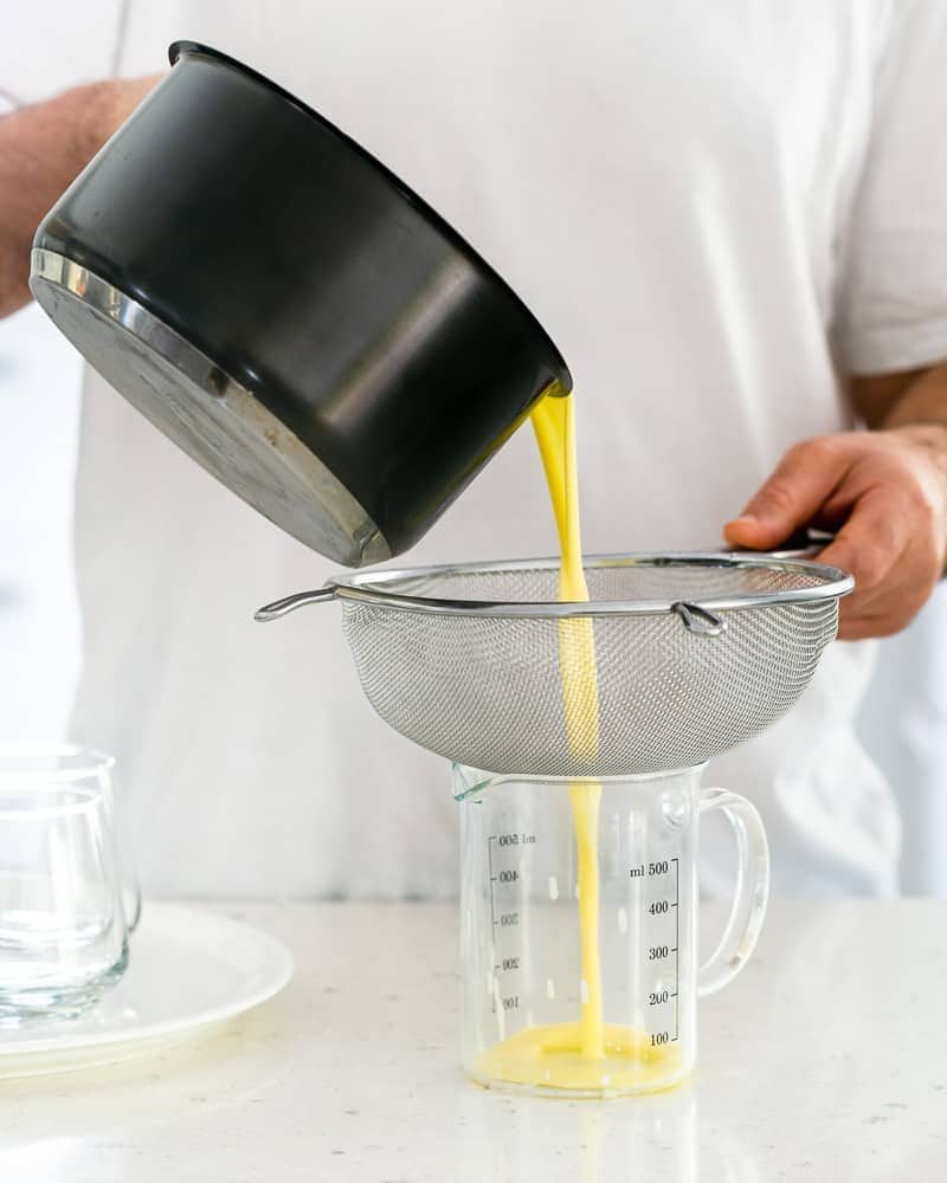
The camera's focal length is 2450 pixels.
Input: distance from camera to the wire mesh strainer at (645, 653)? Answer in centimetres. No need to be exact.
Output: It's roughly 91 cm from the lens.
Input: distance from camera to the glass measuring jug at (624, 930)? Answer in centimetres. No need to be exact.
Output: It's roughly 94 cm from the lens.
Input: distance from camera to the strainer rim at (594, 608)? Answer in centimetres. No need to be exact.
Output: It's roughly 88 cm from the lens.
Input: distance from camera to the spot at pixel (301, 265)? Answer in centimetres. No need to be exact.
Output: It's roughly 85 cm from the lens.
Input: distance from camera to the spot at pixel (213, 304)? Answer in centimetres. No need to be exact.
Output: It's roughly 85 cm from the lens.
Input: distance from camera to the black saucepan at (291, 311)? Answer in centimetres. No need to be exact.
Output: It's roughly 85 cm from the lens.
